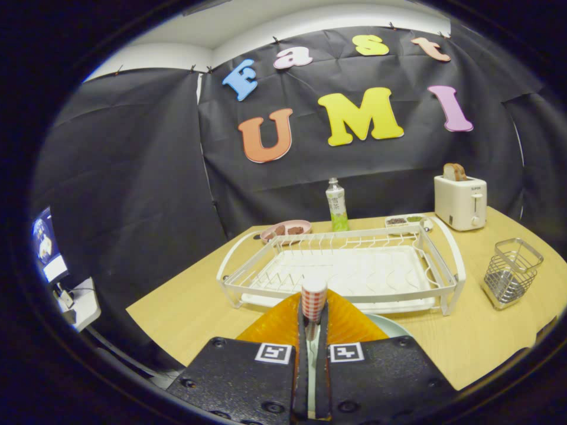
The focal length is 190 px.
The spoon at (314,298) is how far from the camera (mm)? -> I'd say 95 millimetres.
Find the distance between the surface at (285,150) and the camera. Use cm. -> Its depth is about 92.8 centimetres.
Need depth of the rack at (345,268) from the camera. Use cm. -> Its depth is about 41.6 centimetres.
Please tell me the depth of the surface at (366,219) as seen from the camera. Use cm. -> It's about 76.5 centimetres away.
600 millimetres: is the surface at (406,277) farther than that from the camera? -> No
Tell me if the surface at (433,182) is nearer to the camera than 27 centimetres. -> No
